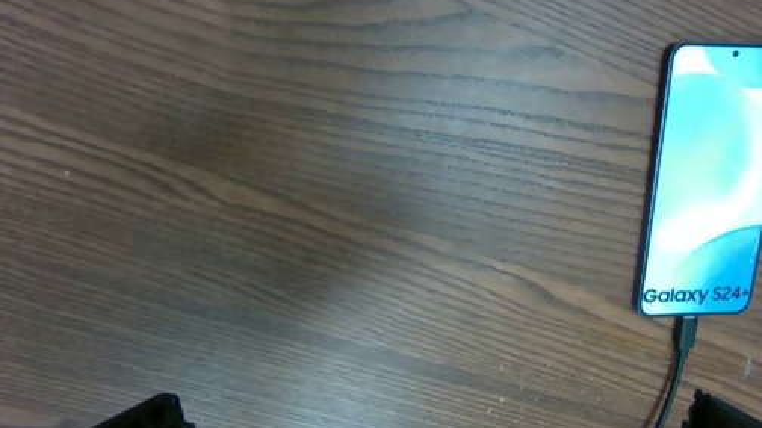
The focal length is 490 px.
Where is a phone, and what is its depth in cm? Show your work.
Location: (723, 105)
Endpoints: (691, 314), (734, 44)
Span in pixels = √((734 - 691)² + (314 - 44)²) = 273 px
True span ≈ 15.7 cm
Distance = focal length · true span / span in pixels = 490 · 15.7 / 273 = 28.2 cm
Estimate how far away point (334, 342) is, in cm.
28.7
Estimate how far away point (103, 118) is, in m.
0.241
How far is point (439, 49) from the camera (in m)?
0.254
